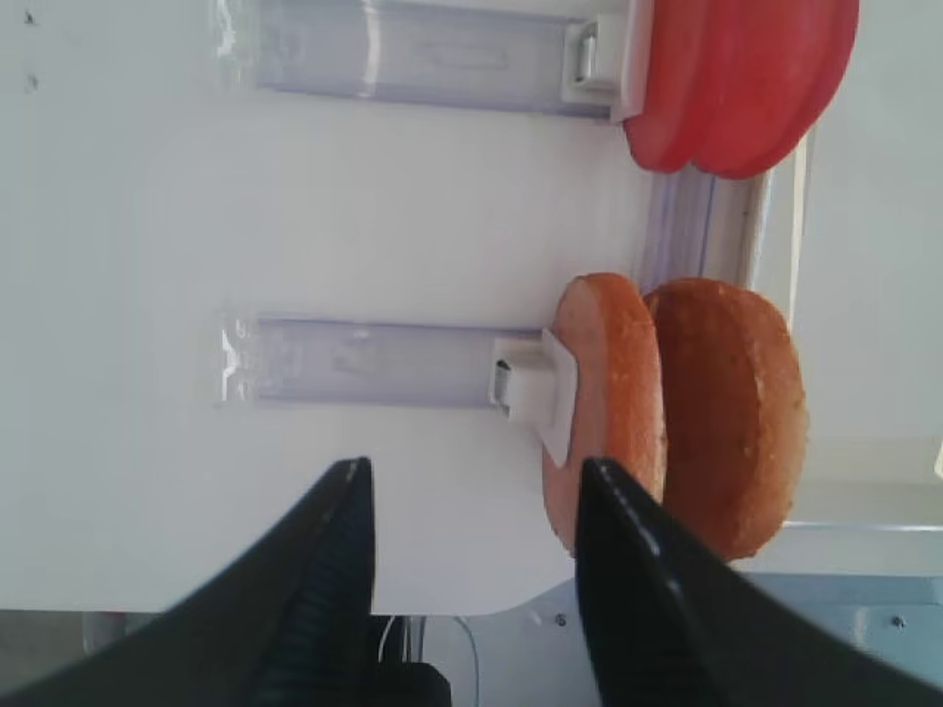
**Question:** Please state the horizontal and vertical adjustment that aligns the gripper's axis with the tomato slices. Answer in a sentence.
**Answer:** You'd go 3.1 in to the right and 2.3 in up.

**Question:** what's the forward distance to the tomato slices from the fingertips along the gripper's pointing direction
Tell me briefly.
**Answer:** The tomato slices: 4.9 in.

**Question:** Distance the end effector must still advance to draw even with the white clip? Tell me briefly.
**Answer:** 4.8 in ahead.

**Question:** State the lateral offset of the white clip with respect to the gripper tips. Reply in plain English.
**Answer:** 0.8 in to the right to line up with the white clip.

